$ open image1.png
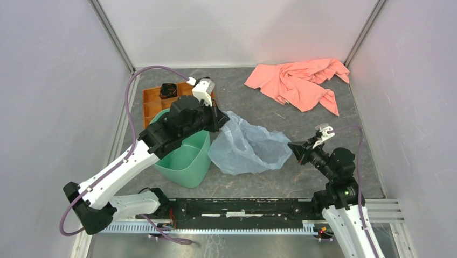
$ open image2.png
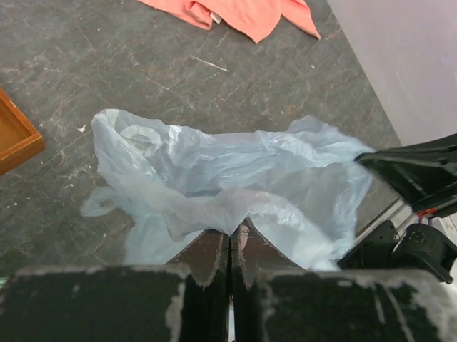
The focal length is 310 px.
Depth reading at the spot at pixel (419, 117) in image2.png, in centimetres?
approximately 67 cm
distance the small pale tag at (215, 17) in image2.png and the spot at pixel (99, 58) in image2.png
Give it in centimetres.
approximately 21 cm
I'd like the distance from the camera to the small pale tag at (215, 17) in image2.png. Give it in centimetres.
approximately 52 cm
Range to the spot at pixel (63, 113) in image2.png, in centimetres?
approximately 40 cm
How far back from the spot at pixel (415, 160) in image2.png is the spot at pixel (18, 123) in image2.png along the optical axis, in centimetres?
approximately 6 cm
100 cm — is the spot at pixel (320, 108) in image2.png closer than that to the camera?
yes
